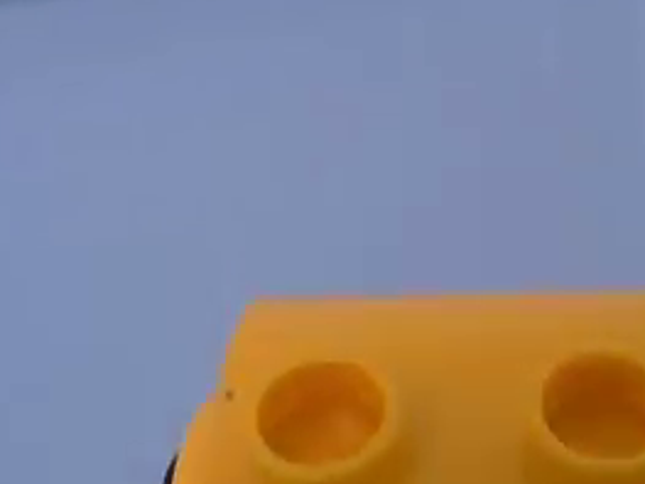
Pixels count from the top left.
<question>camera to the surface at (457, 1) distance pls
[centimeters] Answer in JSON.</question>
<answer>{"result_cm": 25.9}</answer>
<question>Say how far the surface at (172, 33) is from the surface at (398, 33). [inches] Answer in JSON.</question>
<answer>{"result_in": 2.2}</answer>
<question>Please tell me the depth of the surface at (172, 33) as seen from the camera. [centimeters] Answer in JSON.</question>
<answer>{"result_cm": 25.8}</answer>
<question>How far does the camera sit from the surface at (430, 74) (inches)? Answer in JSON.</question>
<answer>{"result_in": 9.8}</answer>
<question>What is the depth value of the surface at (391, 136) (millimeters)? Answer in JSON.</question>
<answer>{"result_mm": 241}</answer>
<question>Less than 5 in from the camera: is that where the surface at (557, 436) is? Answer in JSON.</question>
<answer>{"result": true}</answer>
